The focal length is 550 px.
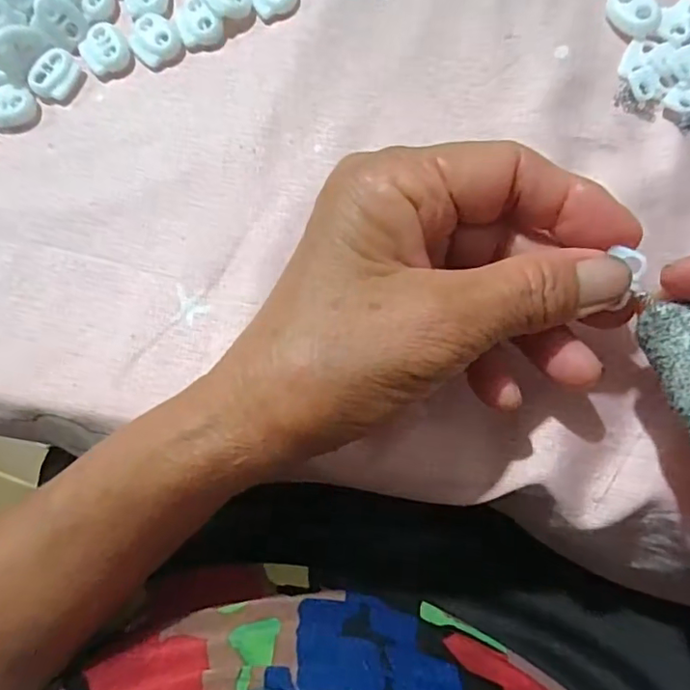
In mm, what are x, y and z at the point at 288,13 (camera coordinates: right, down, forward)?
(-24, -139, 230)

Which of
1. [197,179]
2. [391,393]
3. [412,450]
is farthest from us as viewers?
[197,179]

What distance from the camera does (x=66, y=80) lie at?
23.3 centimetres

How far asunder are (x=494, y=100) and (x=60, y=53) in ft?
0.60

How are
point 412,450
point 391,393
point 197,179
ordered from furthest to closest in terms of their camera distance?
point 197,179 → point 412,450 → point 391,393

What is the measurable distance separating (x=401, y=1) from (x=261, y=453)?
19.4 centimetres

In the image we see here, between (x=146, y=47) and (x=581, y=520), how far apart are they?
25.4 centimetres

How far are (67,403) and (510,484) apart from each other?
17.0cm

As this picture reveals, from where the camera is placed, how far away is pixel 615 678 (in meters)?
0.26

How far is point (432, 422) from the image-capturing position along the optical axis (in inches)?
7.89

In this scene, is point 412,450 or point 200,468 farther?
point 412,450

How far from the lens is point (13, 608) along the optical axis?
17.3 cm

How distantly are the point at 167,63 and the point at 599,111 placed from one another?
7.01 inches

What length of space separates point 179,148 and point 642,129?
0.18 metres

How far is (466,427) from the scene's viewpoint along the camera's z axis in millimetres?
199

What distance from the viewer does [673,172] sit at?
0.678 ft

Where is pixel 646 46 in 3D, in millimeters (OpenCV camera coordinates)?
(117, -116, 215)

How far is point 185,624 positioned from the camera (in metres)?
0.21

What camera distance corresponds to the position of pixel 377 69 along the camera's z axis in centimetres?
22.3

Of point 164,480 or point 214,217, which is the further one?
point 214,217

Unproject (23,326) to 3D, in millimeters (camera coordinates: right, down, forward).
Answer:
(-129, -7, 219)

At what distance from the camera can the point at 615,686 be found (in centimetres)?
25.9

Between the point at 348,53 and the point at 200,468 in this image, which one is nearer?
the point at 200,468
